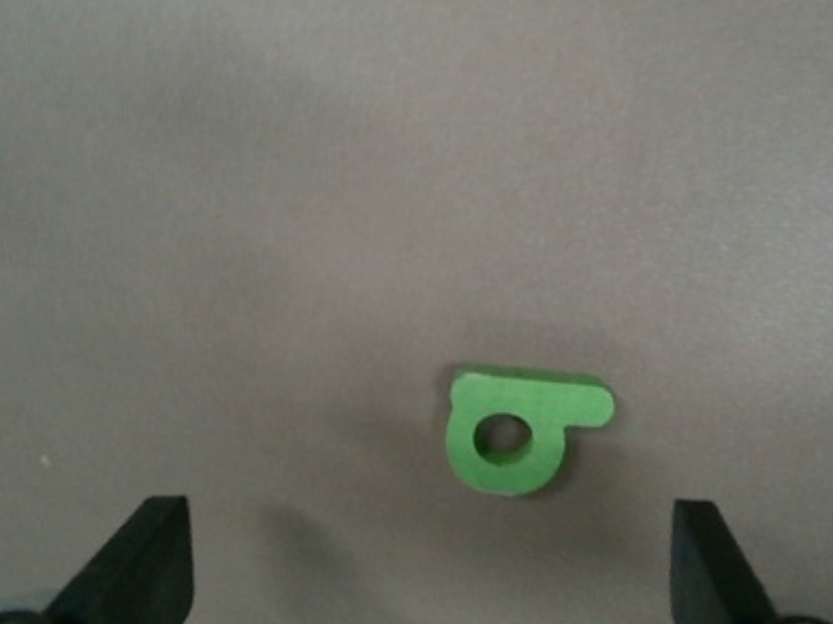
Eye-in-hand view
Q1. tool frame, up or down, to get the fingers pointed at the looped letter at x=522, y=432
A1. The gripper should go up.

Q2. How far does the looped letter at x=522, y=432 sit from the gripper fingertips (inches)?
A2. Looks like 1.1 inches.

